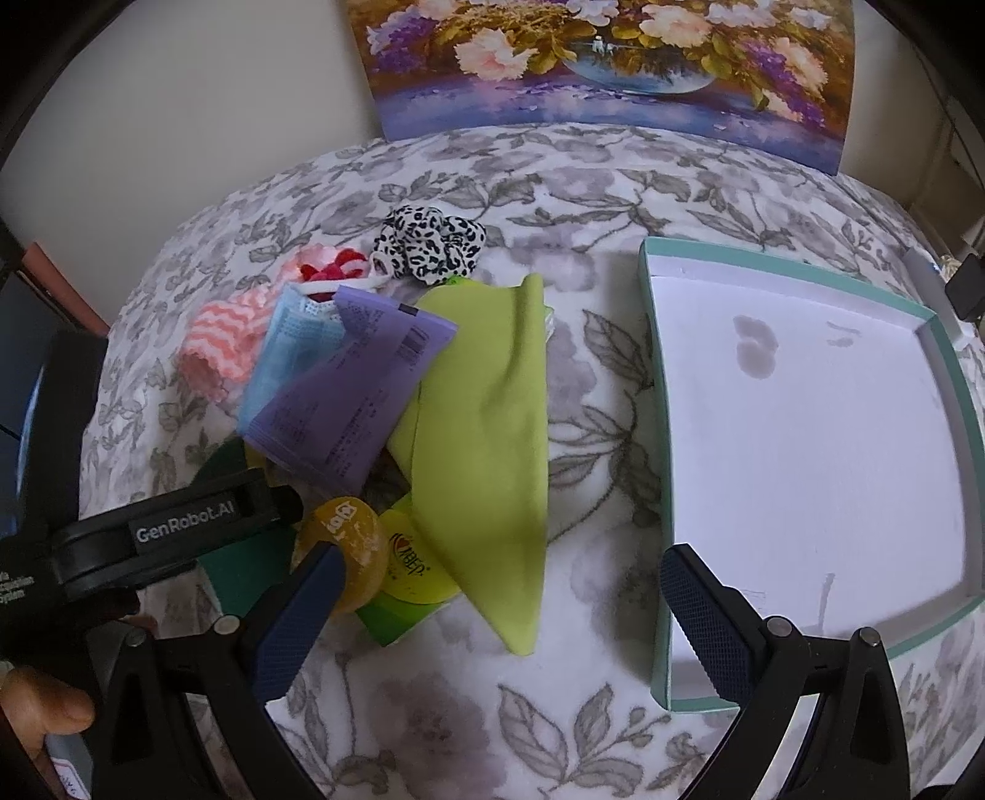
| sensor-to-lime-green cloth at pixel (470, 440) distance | 158 mm |
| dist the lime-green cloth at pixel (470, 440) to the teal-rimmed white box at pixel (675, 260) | 157 mm |
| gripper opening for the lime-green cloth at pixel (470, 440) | 59 mm |
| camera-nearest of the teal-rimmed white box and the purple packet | the purple packet |
